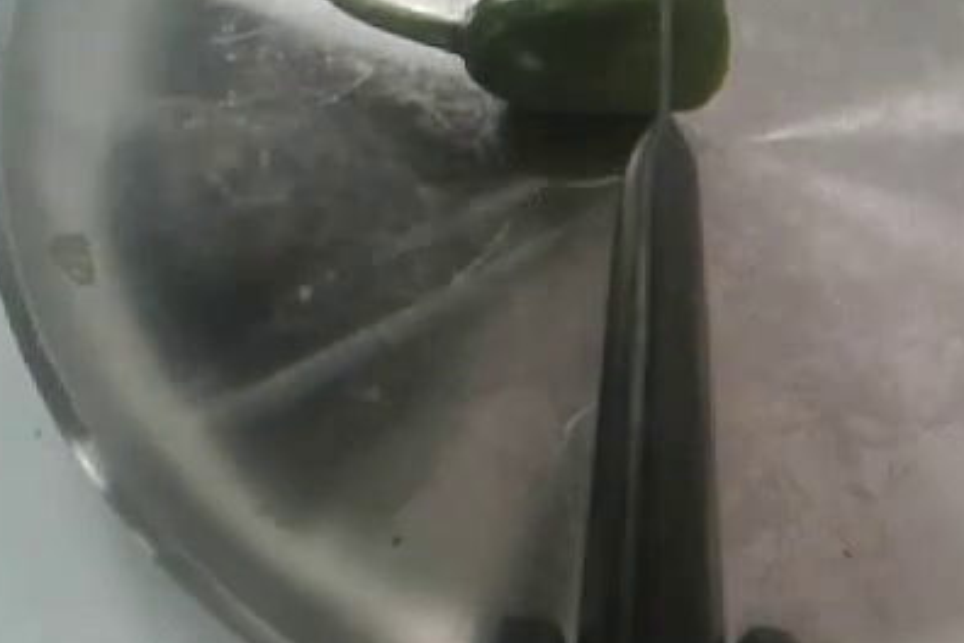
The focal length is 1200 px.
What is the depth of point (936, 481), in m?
0.217
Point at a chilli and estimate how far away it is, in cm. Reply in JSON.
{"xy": [592, 37], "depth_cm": 21.1}
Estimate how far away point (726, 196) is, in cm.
23.4
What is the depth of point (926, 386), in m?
0.224
